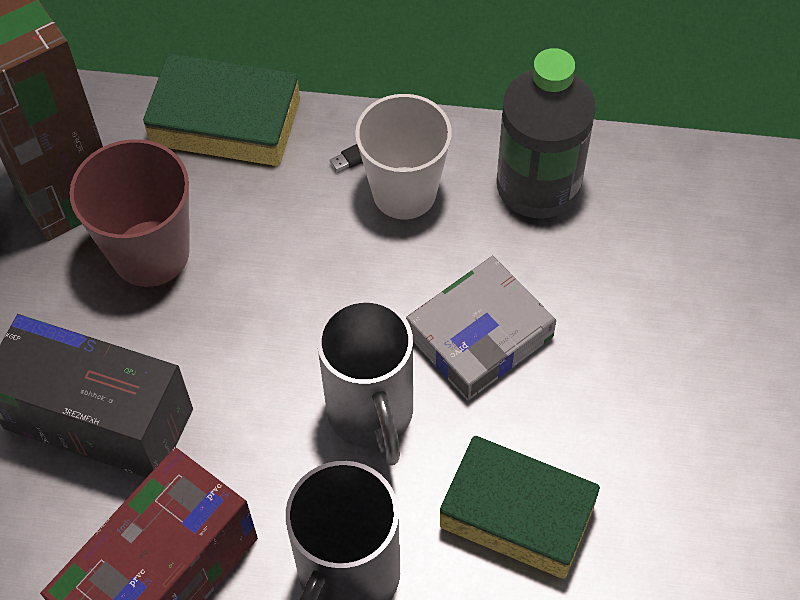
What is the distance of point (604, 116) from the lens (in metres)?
2.29

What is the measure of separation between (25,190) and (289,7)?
1440 millimetres

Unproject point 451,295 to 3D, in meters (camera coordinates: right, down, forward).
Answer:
(0.039, -0.003, 1.051)

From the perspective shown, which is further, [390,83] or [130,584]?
[390,83]

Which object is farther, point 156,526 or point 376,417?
point 376,417

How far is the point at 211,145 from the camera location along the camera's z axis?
1.14 metres

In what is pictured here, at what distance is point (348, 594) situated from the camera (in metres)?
0.91

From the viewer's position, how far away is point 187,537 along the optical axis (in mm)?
909

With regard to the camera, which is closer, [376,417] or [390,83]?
[376,417]

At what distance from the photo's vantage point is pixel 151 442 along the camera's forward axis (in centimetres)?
96.6

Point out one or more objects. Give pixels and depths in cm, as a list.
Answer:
- sponge (223, 109): 113.4 cm
- mug (367, 354): 102.7 cm

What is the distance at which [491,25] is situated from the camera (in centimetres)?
239.4

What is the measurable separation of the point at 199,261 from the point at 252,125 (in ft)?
0.40

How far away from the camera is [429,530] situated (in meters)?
0.99

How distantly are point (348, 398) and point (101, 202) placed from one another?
0.887 ft

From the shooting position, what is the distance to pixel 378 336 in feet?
3.28

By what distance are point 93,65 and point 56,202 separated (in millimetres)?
1346

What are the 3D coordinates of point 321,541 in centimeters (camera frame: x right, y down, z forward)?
(-5.6, 17.2, 98.2)
